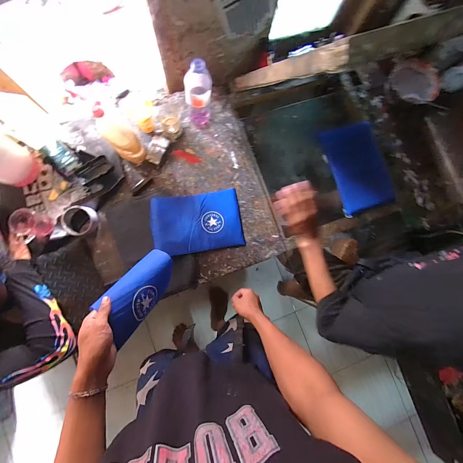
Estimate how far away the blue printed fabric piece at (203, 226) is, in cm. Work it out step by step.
Opposite edges: (150, 228), (240, 214)
Real size: about 29.1 cm
Size in the image = sqrt((240 - 150)^2 + (228 - 214)^2) = 91 px
Focal length: about 240 px
Depth = focal length * real size / size in the image = 240 * 29.1 / 91 = 76.7 cm
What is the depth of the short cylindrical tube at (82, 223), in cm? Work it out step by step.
Opposite edges: (59, 221), (99, 221)
Real size: about 12.2 cm
Size in the image = 99 - 59 = 40 px
Depth = focal length * real size / size in the image = 240 * 12.2 / 40 = 73.2 cm
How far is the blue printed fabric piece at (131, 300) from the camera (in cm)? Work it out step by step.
Opposite edges: (109, 324), (173, 261)
Real size: about 19.3 cm
Size in the image = sqrt((173 - 109)^2 + (324 - 261)^2) = 90 px
Depth = focal length * real size / size in the image = 240 * 19.3 / 90 = 51.5 cm
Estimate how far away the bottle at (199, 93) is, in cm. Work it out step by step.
Opposite edges: (197, 58), (197, 126)
Real size: about 20.3 cm
Size in the image = 126 - 58 = 68 px
Depth = focal length * real size / size in the image = 240 * 20.3 / 68 = 71.6 cm
